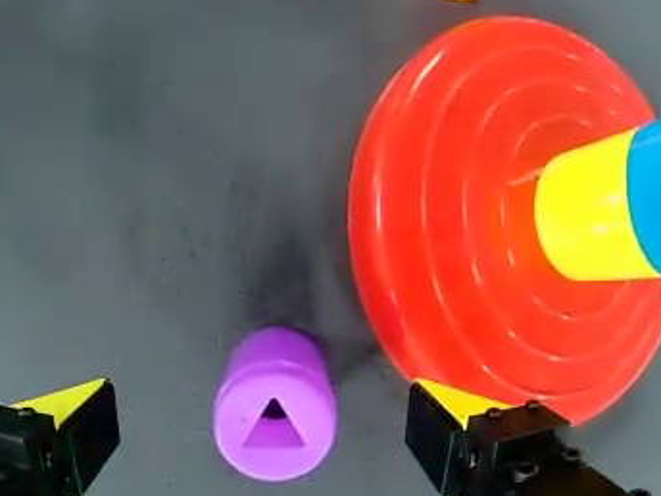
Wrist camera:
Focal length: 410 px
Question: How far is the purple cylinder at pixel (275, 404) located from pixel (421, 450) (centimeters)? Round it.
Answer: 4 centimeters.

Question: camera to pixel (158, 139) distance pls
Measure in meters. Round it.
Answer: 0.14 meters.

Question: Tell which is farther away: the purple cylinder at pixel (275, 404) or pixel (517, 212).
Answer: Pixel (517, 212).

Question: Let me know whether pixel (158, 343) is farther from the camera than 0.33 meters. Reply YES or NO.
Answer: NO.

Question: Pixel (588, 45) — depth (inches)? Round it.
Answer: 5 inches.

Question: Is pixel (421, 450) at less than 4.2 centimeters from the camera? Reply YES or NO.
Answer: NO.

